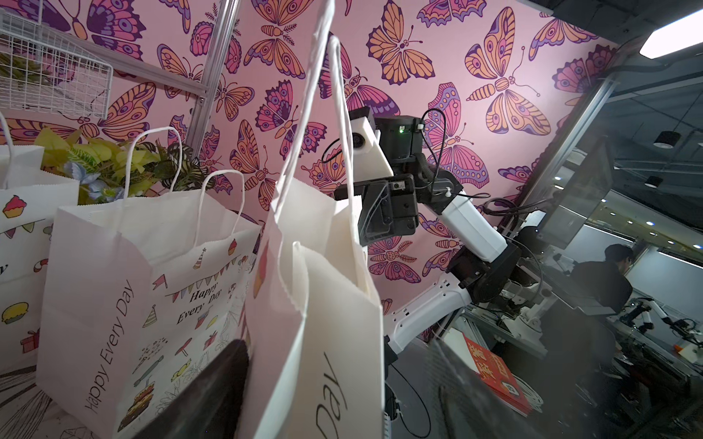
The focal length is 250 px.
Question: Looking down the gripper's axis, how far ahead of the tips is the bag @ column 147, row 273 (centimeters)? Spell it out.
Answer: fifteen centimetres

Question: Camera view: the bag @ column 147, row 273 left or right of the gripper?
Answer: left

